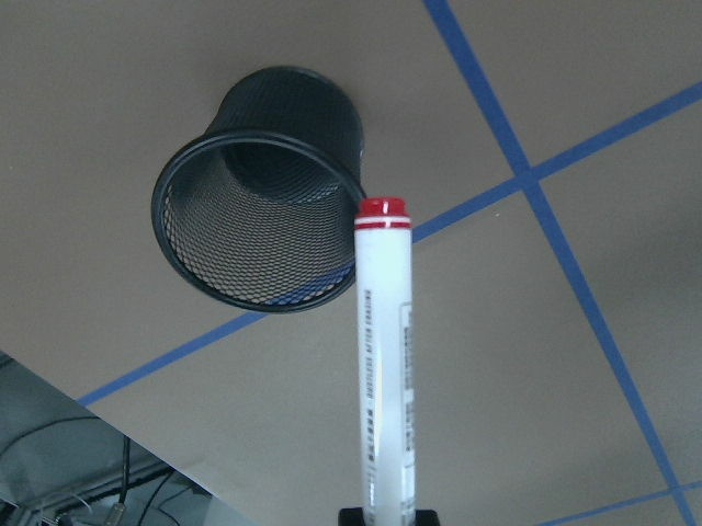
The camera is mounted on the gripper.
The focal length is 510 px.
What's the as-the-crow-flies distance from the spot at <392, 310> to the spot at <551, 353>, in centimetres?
approximately 29.8 cm
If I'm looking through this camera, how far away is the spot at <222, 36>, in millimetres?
approximately 256 mm
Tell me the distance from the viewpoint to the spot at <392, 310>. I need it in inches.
approximately 4.9 in
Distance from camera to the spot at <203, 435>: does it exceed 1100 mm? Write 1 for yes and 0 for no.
0
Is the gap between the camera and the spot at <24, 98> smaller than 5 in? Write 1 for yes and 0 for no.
0
